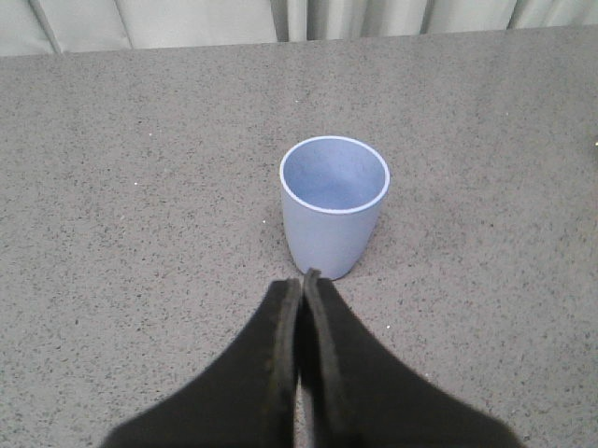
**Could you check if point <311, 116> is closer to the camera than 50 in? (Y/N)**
Y

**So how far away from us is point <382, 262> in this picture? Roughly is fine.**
The z-distance from the camera to point <382, 262> is 16 in.

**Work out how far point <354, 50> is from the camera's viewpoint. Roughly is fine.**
The estimated depth of point <354, 50> from the camera is 25 in.

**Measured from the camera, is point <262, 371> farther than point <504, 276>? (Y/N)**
N

